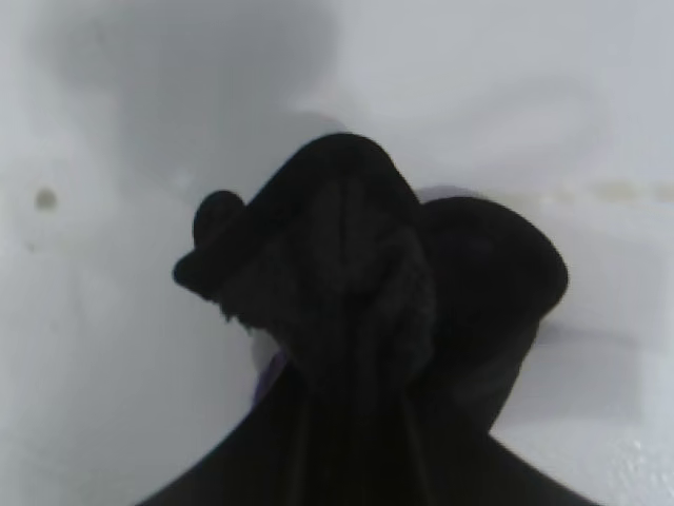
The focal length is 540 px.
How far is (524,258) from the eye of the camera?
13.7cm

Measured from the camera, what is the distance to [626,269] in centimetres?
13.2

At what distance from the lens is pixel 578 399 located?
137 mm

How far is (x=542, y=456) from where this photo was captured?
0.140 meters

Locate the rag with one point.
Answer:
(348, 286)

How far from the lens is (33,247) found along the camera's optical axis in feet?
0.576

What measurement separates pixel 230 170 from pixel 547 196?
8.8cm

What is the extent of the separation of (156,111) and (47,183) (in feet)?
0.146

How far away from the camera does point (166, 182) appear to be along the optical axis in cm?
16.3

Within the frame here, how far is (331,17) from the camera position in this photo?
0.491 ft

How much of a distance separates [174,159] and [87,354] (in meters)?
0.067

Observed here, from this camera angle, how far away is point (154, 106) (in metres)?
0.164

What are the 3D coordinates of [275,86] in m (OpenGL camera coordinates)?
(-0.019, 0.044, -0.154)

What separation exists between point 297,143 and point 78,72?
0.251ft

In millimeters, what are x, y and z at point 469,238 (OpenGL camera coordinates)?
(33, 1, -139)
